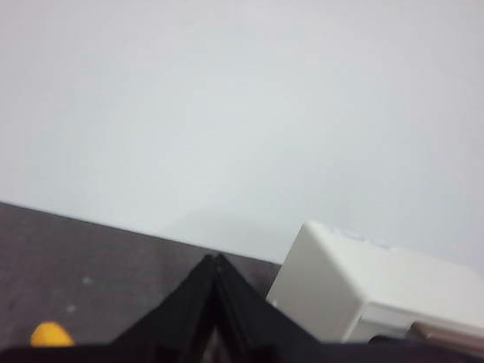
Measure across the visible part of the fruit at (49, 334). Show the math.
True size ≈ 4.2 cm
Opposite edges: (32, 334), (68, 334)
Size in pixels = 68 - 32 = 36 px
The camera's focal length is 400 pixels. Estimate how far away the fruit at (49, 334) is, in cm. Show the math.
Depth = focal length × true size / size in pixels = 400 × 4.2 / 36 = 46.7 cm
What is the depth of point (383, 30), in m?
0.73
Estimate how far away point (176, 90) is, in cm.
71.4
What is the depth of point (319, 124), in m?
0.80
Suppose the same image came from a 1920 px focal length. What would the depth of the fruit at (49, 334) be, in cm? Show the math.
Depth = focal length × true size / size in pixels = 1920 × 4.2 / 36 = 224.0 cm
